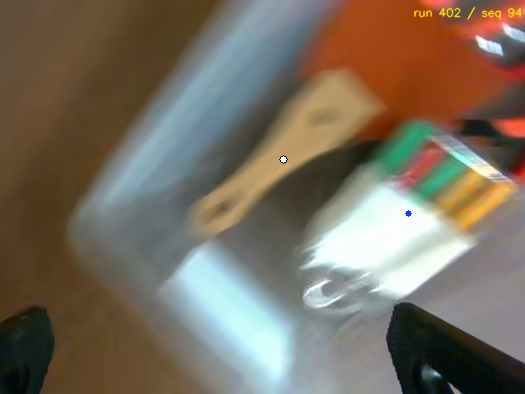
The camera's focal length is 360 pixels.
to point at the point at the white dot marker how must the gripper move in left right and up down right 34 mm / up 2 mm
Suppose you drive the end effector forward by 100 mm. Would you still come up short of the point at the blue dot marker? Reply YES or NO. NO
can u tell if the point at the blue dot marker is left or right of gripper right
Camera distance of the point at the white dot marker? approximately 203 mm
